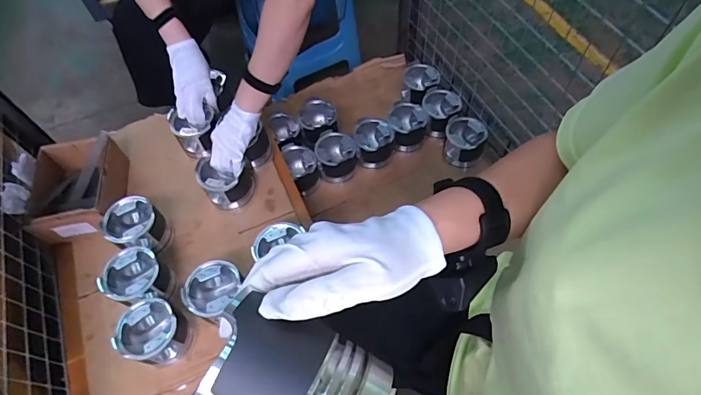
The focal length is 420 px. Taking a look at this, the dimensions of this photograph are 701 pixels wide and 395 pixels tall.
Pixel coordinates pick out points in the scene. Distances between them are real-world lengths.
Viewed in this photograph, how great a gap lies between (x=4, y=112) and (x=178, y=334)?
59.9 cm

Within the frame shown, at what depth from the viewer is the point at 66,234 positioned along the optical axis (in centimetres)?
83.8

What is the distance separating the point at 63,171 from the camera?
36.06 inches

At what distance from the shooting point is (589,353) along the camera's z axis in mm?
223

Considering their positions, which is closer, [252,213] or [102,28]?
[252,213]

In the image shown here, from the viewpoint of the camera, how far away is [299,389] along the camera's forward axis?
24.4cm

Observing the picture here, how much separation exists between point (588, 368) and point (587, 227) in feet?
0.249

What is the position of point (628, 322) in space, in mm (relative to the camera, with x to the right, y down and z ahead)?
(137, 61, 208)

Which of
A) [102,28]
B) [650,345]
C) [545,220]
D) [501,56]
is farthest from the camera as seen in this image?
[102,28]

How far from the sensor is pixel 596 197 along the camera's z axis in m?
0.247

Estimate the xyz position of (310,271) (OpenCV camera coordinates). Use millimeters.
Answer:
(-26, 48, 274)

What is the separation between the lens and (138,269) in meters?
0.785

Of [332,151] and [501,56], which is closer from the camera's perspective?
[501,56]

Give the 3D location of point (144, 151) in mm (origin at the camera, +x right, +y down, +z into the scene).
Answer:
(-478, -107, 978)

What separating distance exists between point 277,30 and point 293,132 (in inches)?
13.76

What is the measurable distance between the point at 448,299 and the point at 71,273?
2.657 feet

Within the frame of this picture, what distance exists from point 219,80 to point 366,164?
0.398 meters

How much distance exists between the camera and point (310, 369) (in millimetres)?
251

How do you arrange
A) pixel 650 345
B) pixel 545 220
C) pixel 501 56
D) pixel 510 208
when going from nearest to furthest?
pixel 650 345 → pixel 545 220 → pixel 510 208 → pixel 501 56

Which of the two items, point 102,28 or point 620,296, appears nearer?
point 620,296

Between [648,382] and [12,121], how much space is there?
1.113m

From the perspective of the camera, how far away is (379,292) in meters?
0.261

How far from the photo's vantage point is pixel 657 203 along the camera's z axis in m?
0.209
